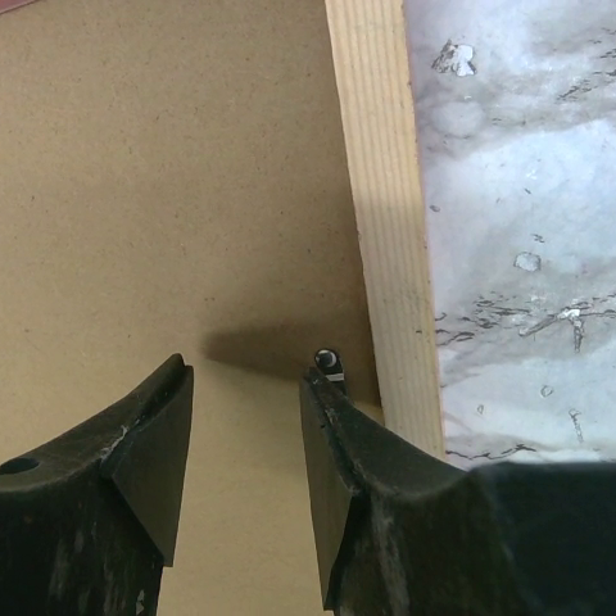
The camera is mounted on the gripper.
Question: How far apart are the jaw tips and the small metal clip @ (327, 363) in mm?
Answer: 25

Question: How far apart are the jaw tips and the backing board @ (107, 231) in mm?
Answer: 61

